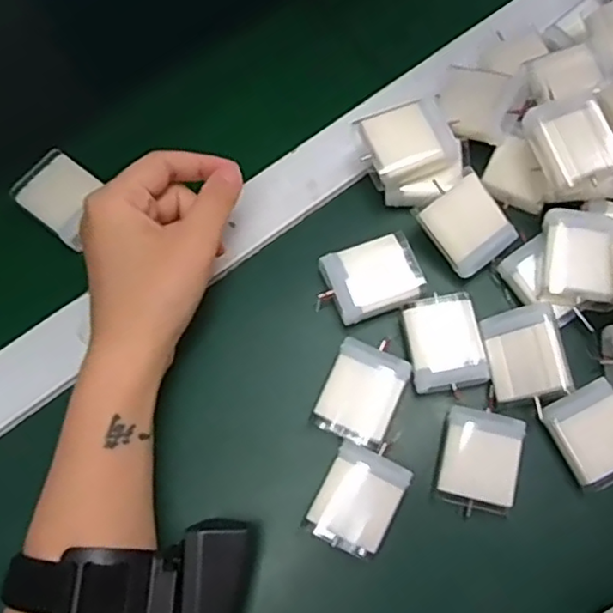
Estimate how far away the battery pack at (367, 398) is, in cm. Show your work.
Endpoints: (378, 349), (340, 437)
Physical size ≈ 5.3 cm
Apparent size = √((378 − 340)² + (437 − 349)²) = 96 px
Focal length ≈ 630 px
Depth = focal length × physical size / apparent size = 630 × 5.3 / 96 = 34.8 cm
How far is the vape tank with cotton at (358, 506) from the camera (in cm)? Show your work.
Endpoints: (379, 454), (334, 547)
Physical size ≈ 5.6 cm
Apparent size = √((379 − 334)² + (547 − 454)²) = 103 px
Depth = focal length × physical size / apparent size = 630 × 5.6 / 103 = 34.3 cm
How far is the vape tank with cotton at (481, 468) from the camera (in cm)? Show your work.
Endpoints: (487, 410), (469, 516)
Physical size ≈ 5.8 cm
Apparent size = √((487 − 469)² + (516 − 410)²) = 108 px
Depth = focal length × physical size / apparent size = 630 × 5.8 / 108 = 33.8 cm
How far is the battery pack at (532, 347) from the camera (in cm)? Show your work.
Endpoints: (518, 307), (540, 399)
Physical size ≈ 5.2 cm
Apparent size = √((540 − 518)² + (399 − 307)²) = 95 px
Depth = focal length × physical size / apparent size = 630 × 5.2 / 95 = 34.5 cm
